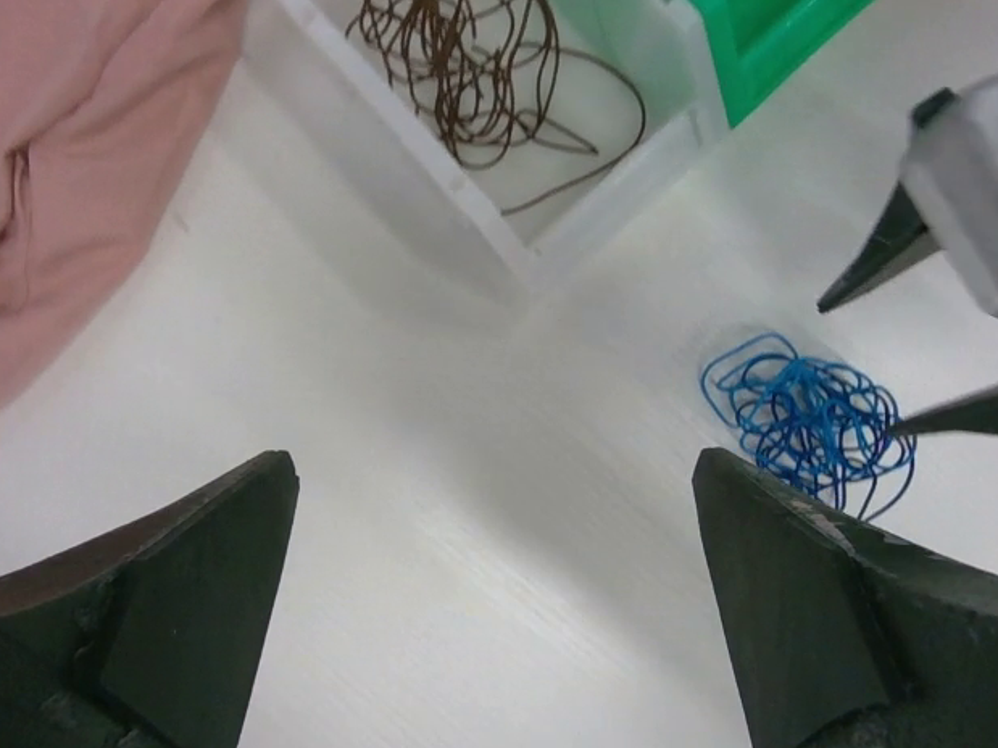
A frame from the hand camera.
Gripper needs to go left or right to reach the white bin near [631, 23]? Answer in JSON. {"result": "right"}
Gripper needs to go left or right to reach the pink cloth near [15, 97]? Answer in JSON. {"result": "left"}
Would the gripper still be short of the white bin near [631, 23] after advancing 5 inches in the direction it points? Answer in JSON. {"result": true}
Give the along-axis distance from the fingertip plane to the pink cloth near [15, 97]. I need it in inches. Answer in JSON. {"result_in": 8.9}
